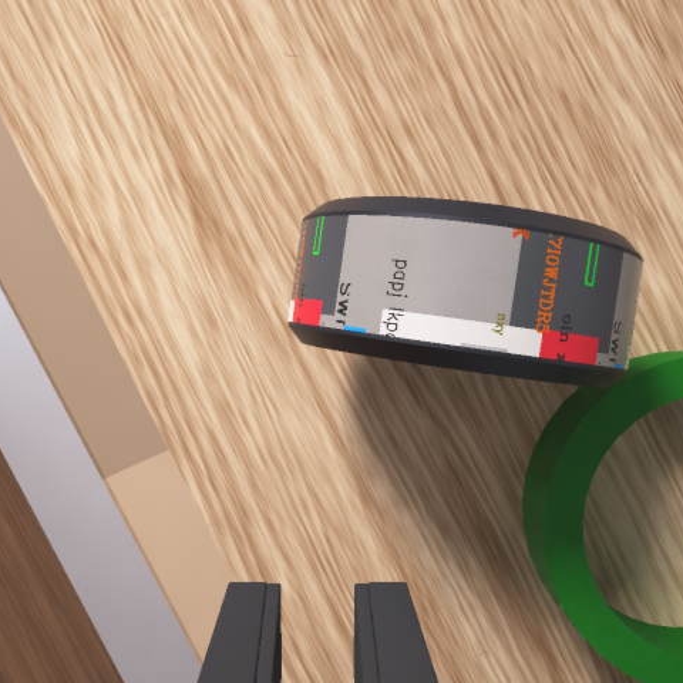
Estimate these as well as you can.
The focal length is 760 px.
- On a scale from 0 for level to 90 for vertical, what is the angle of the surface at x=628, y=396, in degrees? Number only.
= 0
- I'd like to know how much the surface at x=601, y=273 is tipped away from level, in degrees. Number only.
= 33
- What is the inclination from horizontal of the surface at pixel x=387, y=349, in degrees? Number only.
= 51
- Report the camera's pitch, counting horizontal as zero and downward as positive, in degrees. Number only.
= 89
